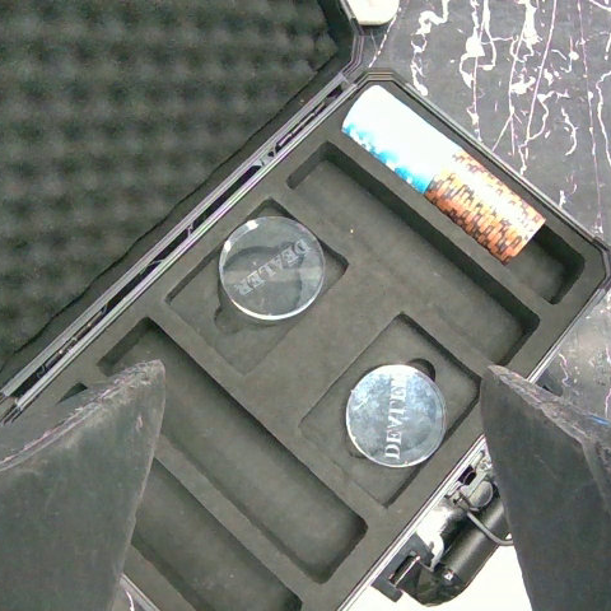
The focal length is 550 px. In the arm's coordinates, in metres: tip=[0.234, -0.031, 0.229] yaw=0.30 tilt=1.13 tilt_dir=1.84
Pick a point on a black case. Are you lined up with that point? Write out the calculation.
Black case: at (276, 518)
Going straight down, the gripper lands at: (306, 415)
Gap right in the picture ≈ -0.016 m
Gap up in the picture ≈ -0.057 m
Picture right, in the arm's axes = (cos(yaw), sin(yaw)) = (cos(0.30), sin(0.30)) = (0.955, 0.296)
Picture up, in the arm's axes = (-sin(yaw), cos(yaw)) = (-0.296, 0.955)
Move = gap right · picture right + gap up · picture up = -0.016 · (0.955, 0.296) + (-0.057) · (-0.296, 0.955) = (0.002, -0.059) m
Target = tip + move = (0.234, -0.031) + (0.002, -0.059) = (0.236, -0.090) m
Distance to move = √(0.002² + (-0.059)²) = 0.059 m
Lined up (within 0.02 m)? 0.059 ≥ 0.02, so no
